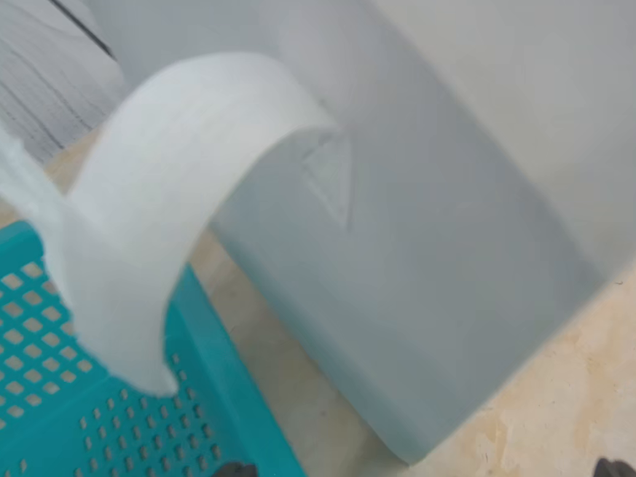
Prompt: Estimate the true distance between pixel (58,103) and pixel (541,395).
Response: 0.531 m.

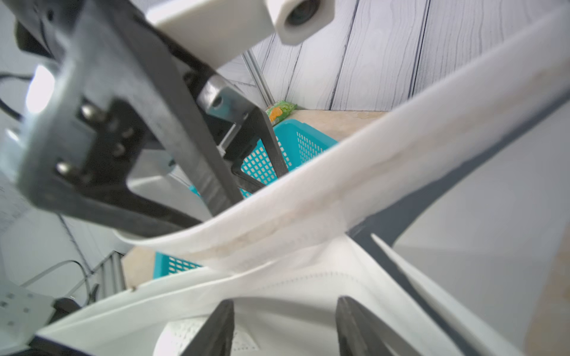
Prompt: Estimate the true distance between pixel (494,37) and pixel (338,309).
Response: 0.610 m.

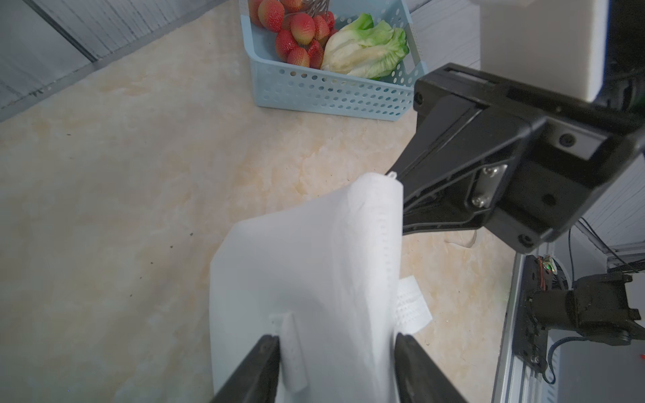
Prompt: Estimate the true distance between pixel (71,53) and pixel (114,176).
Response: 0.130 m.

